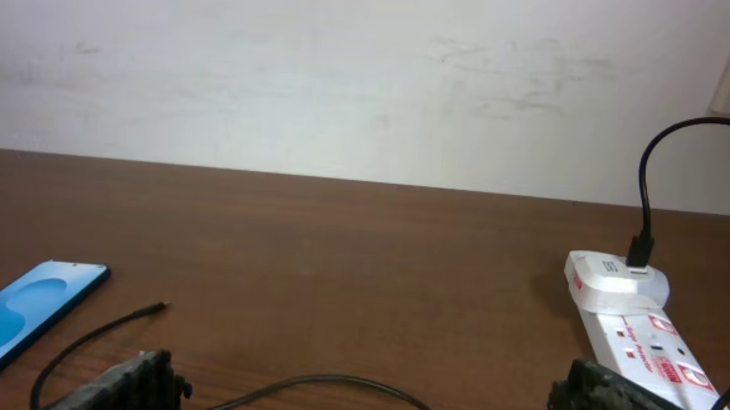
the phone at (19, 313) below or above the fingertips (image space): above
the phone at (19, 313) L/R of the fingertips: left
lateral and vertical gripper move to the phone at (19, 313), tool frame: left by 302 mm, down by 141 mm
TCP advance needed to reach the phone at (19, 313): 208 mm
